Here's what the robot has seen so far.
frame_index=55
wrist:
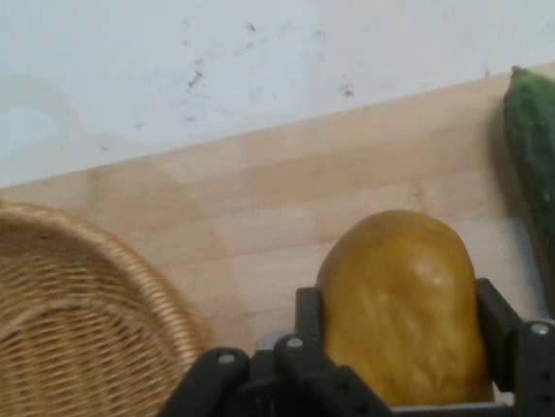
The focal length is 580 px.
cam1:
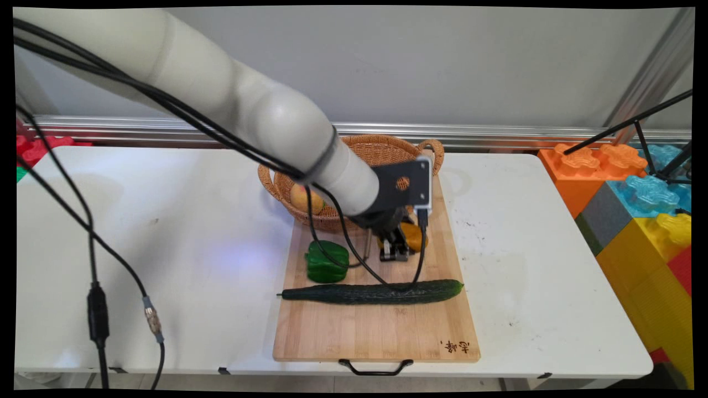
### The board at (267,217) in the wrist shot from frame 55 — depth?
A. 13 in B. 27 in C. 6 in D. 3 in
A. 13 in

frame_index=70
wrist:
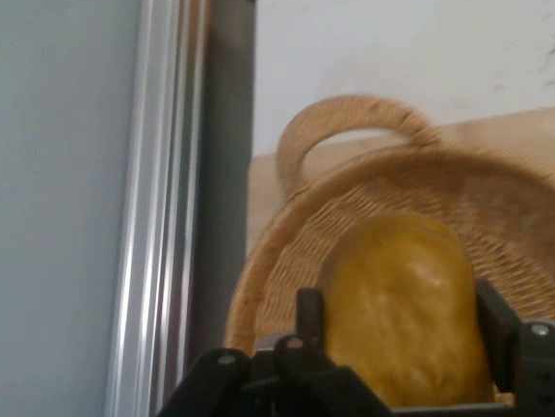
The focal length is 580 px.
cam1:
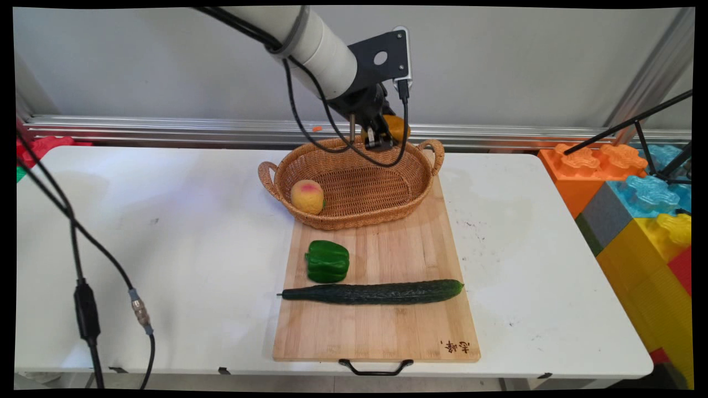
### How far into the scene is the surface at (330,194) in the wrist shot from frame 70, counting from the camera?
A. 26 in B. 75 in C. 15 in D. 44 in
C. 15 in

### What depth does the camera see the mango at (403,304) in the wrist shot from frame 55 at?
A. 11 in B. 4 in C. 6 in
C. 6 in

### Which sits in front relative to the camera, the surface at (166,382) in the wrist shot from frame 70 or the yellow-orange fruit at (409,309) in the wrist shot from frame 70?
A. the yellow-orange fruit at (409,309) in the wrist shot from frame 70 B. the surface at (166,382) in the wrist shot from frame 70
A. the yellow-orange fruit at (409,309) in the wrist shot from frame 70

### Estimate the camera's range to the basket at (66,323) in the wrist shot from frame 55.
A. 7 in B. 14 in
B. 14 in

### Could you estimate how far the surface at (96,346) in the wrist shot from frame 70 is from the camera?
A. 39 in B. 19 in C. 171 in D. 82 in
B. 19 in

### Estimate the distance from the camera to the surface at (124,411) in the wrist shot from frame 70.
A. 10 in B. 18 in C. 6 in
B. 18 in

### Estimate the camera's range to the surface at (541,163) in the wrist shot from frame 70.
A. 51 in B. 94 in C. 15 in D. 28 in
C. 15 in

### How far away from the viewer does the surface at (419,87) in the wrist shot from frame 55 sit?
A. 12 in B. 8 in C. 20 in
A. 12 in

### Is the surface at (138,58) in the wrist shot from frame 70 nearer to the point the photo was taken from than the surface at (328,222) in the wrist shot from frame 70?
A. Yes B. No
B. No

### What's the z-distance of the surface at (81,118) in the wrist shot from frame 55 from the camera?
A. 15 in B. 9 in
A. 15 in

